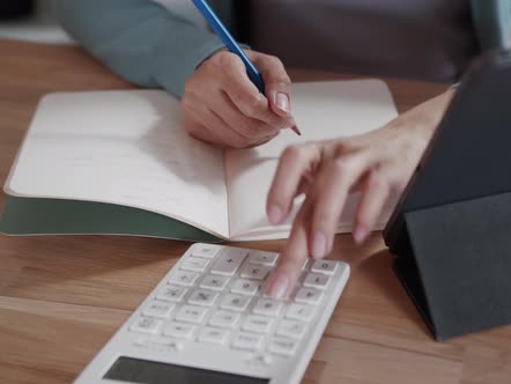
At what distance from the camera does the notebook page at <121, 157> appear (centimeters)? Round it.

The camera is 68 cm from the notebook page at <121, 157>.

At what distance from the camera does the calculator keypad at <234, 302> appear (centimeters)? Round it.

The camera is 59 cm from the calculator keypad at <234, 302>.

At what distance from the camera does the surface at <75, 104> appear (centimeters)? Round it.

The camera is 78 cm from the surface at <75, 104>.

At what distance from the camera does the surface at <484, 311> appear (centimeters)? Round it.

The camera is 59 cm from the surface at <484, 311>.

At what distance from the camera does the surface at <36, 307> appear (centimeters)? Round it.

The camera is 61 cm from the surface at <36, 307>.

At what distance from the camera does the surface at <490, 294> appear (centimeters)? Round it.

The camera is 59 cm from the surface at <490, 294>.

